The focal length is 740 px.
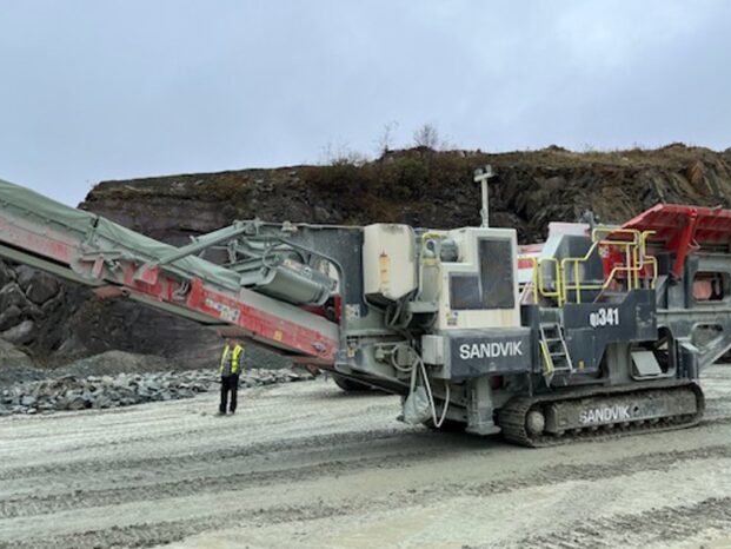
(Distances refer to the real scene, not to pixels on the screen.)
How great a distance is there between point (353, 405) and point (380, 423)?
7.75 feet

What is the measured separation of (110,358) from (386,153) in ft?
53.6

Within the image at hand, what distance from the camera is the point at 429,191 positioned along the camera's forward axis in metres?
30.1

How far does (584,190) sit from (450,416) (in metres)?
21.8

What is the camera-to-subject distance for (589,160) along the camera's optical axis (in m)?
30.5

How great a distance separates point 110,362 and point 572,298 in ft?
51.5

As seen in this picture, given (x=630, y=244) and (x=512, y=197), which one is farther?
(x=512, y=197)

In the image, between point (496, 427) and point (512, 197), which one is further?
point (512, 197)

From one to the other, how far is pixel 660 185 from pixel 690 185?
1.88 metres

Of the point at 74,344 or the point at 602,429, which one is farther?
the point at 74,344

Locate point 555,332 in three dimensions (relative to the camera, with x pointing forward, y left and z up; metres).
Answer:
(8.45, -2.12, -0.65)

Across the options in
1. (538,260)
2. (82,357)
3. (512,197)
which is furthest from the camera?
(512,197)

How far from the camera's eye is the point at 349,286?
25.3 ft

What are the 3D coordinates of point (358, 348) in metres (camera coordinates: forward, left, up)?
(7.71, 0.08, -0.76)

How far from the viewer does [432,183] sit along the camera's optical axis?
30220mm

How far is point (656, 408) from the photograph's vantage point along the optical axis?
9.28 meters

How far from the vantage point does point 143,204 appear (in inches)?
1005

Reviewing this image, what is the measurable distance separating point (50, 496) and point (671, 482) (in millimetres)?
5654

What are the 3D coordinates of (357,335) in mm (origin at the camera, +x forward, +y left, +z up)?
(7720, 88, -629)

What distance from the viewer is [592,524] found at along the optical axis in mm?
5639

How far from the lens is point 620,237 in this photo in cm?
930

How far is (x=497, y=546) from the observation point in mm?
5161

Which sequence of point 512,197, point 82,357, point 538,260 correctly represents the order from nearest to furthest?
point 538,260 → point 82,357 → point 512,197
